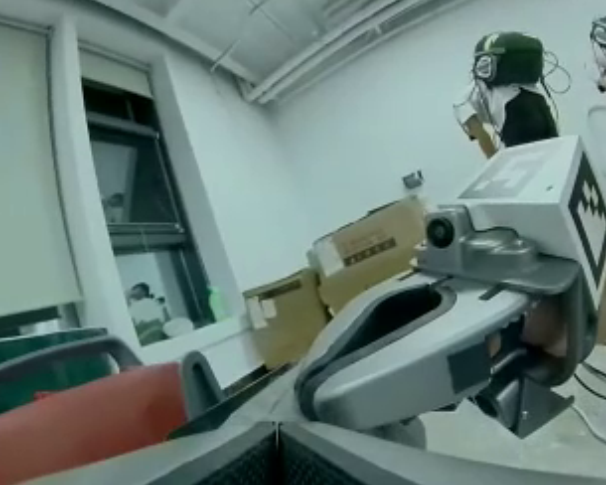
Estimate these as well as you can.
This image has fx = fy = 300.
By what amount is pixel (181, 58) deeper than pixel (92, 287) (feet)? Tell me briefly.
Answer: Pixel (181, 58) is 3.8 ft farther back.
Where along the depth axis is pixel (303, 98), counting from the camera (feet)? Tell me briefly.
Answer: About 10.3 ft from the camera.
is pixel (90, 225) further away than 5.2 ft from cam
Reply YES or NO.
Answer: NO
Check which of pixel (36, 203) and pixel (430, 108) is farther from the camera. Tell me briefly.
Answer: Pixel (430, 108) is more distant.
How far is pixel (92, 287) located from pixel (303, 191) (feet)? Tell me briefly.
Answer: About 7.7 ft.
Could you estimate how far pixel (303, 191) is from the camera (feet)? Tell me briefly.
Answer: 10.3 ft.
